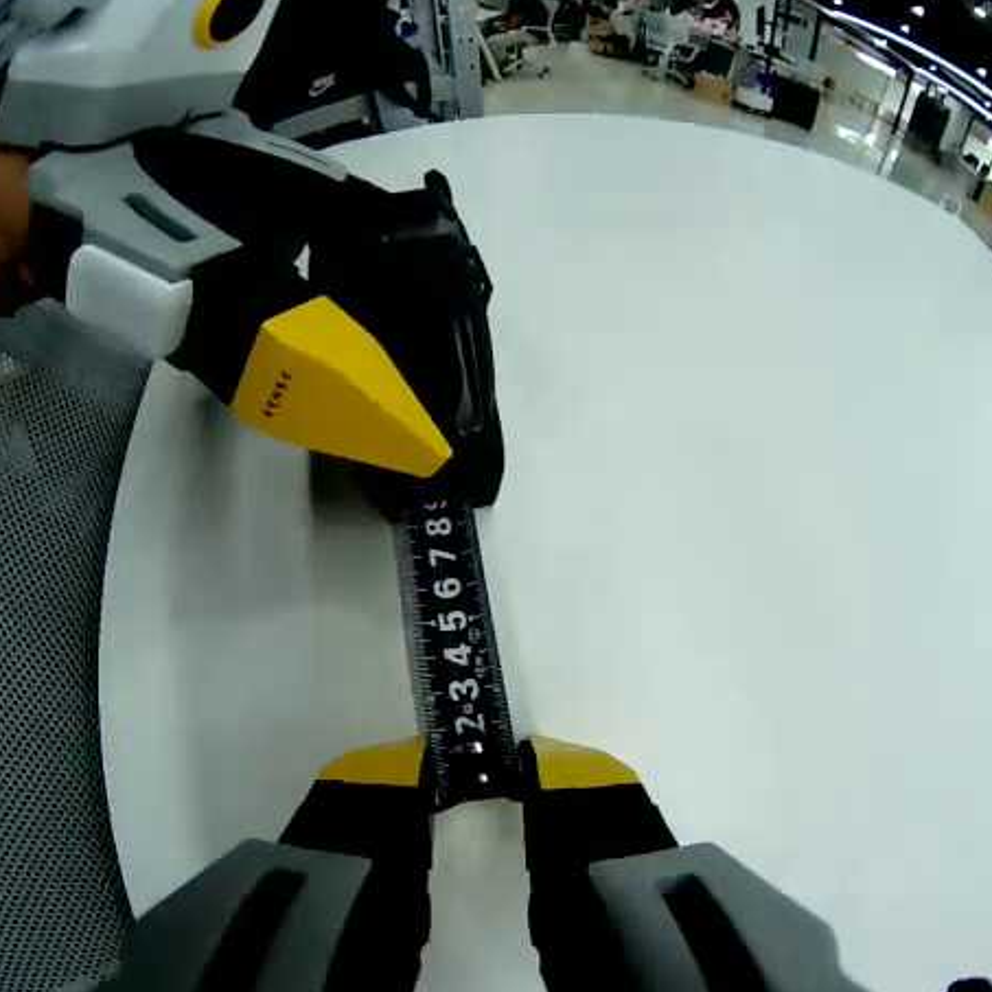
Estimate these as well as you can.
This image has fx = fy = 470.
Prompt: Tell me the width of the black tape measure in the real world. Use centimetres. Round it. Don't use digits.
Response: Two centimetres.

